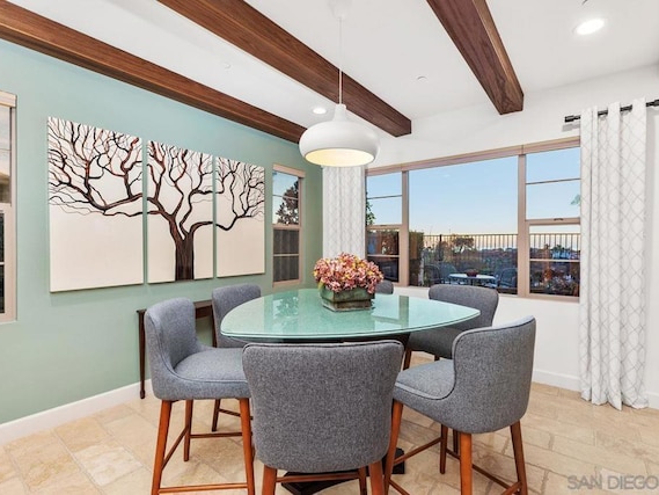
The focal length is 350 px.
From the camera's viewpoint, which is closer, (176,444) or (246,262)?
(176,444)

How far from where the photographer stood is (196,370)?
1.72 m

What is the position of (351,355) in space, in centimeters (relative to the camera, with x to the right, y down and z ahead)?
(7, 34, 108)

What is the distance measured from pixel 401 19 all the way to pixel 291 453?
2479 millimetres

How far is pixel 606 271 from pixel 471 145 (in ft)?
5.59

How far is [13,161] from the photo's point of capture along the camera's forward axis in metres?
2.32

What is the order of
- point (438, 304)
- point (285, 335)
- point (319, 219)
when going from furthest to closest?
point (319, 219) > point (438, 304) > point (285, 335)

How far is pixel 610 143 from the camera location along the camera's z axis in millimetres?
2775

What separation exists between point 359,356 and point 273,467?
20.6 inches

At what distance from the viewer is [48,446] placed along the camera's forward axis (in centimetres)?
224

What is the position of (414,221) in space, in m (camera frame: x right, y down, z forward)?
(1.02, -0.31, 4.18)

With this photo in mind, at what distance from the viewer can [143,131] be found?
2960 millimetres

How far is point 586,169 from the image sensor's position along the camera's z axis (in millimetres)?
2894

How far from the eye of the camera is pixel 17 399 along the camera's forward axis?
2.35 metres

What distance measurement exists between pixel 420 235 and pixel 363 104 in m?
1.66

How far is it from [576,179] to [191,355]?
11.3 feet

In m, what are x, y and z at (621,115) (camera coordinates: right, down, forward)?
(2.38, -1.07, 2.79)

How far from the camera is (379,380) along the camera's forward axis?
1.13 meters

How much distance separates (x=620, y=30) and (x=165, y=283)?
156 inches

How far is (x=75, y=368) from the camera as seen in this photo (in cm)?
261

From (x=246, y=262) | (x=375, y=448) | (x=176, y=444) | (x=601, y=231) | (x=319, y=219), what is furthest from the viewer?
(x=319, y=219)

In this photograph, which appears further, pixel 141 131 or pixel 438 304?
pixel 141 131

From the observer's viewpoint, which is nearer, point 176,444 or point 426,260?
point 176,444
